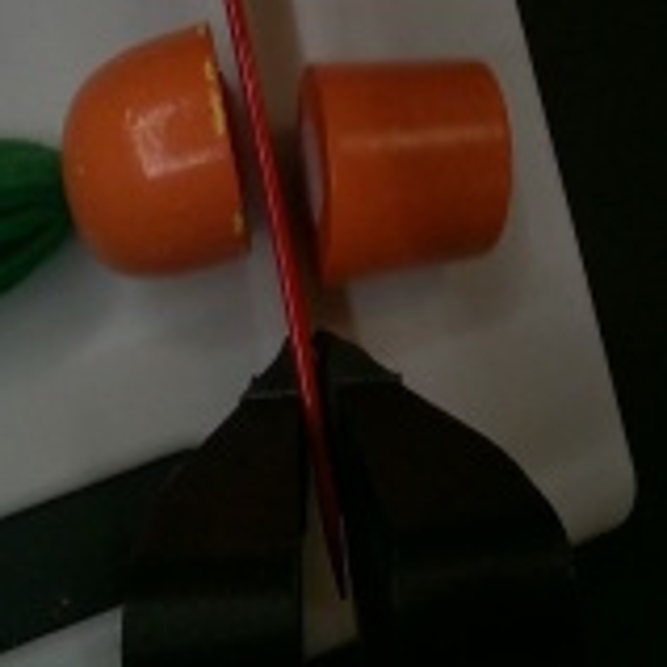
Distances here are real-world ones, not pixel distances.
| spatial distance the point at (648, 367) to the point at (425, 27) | 8.5 cm |
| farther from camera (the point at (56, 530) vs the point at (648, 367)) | The point at (648, 367) |
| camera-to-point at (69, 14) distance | 15.2 cm |
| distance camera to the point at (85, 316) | 14.9 cm |
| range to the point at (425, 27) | 16.3 cm |
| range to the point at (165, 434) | 15.0 cm |
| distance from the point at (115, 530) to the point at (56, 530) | 1.3 cm |
